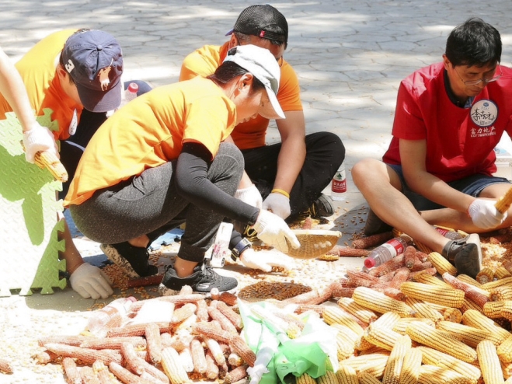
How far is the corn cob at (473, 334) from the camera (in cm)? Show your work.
Endpoints: (437, 326), (499, 343)
Real span ≈ 26.4 cm
Apparent span = √((499 - 437)² + (343 - 326)²) = 64 px
Focal length ≈ 770 px
Depth = focal length × real span / apparent span = 770 × 26.4 / 64 = 317.6 cm
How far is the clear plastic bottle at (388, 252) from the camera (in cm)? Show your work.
Endpoints: (363, 264), (406, 240)
Real span ≈ 26.4 cm
Apparent span = √((406 - 363)² + (264 - 240)²) = 49 px
Depth = focal length × real span / apparent span = 770 × 26.4 / 49 = 414.9 cm
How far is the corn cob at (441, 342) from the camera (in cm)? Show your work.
Endpoints: (406, 327), (476, 356)
Real span ≈ 30.7 cm
Apparent span = √((476 - 406)² + (356 - 327)²) = 76 px
Depth = focal length × real span / apparent span = 770 × 30.7 / 76 = 311.0 cm
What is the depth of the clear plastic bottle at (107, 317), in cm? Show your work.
Endpoints: (87, 332), (136, 298)
Real span ≈ 26.4 cm
Apparent span = √((136 - 87)² + (332 - 298)²) = 60 px
Depth = focal length × real span / apparent span = 770 × 26.4 / 60 = 338.8 cm
